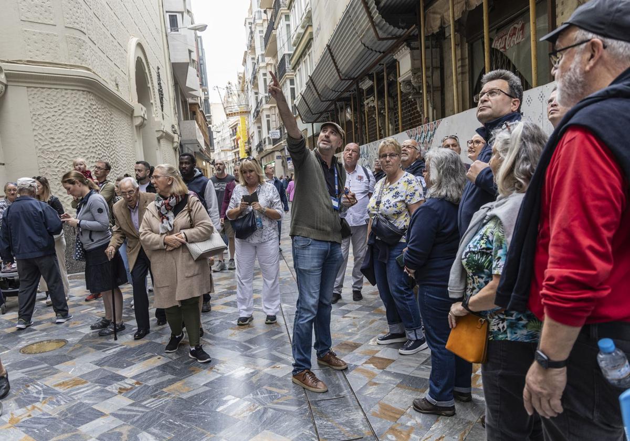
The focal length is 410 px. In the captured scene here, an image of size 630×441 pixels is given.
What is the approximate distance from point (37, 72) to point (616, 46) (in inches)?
380

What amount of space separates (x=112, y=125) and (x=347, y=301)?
8396mm

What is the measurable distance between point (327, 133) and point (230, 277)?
4744 mm

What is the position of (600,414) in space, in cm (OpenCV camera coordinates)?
(87, 59, 125)

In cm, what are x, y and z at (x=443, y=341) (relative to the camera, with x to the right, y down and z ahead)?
(87, 82, 281)

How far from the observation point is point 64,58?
855cm

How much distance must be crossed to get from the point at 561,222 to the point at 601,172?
164 mm

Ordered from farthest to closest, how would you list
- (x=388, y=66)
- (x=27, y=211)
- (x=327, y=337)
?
1. (x=388, y=66)
2. (x=27, y=211)
3. (x=327, y=337)

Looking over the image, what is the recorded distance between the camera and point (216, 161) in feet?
24.2

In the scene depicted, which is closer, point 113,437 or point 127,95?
point 113,437

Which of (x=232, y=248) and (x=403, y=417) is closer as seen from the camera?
(x=403, y=417)

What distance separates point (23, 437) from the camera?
9.50 feet

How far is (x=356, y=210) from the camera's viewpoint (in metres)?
5.56

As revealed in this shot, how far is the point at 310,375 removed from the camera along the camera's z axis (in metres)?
3.27

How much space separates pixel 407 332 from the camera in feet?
12.7

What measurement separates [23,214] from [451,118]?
5601 mm

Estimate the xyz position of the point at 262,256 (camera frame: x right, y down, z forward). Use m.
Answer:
(-0.63, 0.43, 4.90)

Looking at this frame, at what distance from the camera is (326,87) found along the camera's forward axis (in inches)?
512

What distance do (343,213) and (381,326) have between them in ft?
5.05

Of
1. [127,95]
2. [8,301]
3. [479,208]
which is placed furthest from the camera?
[127,95]

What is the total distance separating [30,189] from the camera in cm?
535

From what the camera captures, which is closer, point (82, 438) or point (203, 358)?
point (82, 438)

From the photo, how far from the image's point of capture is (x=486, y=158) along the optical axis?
8.34 feet
